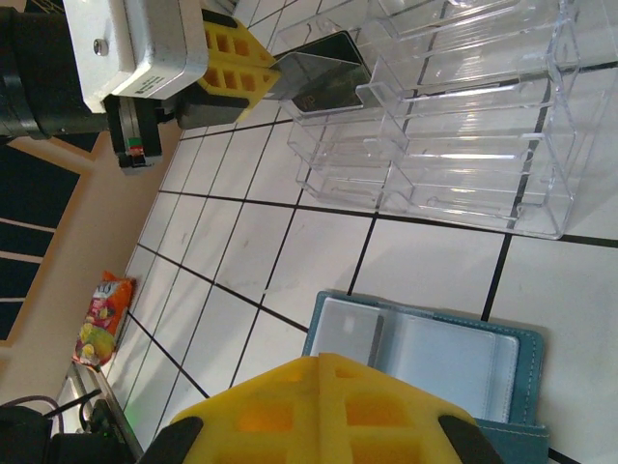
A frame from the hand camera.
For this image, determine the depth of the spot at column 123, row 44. Roughly 13 centimeters.
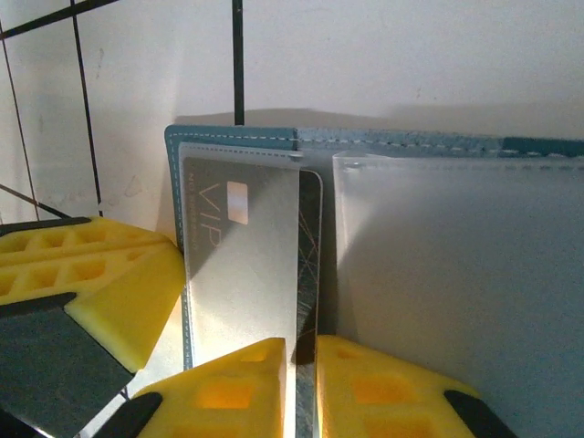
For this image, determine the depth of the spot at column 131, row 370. Roughly 11 centimeters.
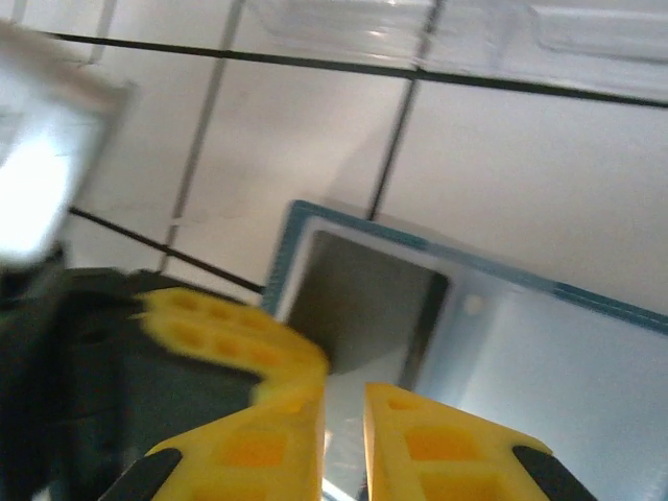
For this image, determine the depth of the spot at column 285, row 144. Roughly 18 centimeters.
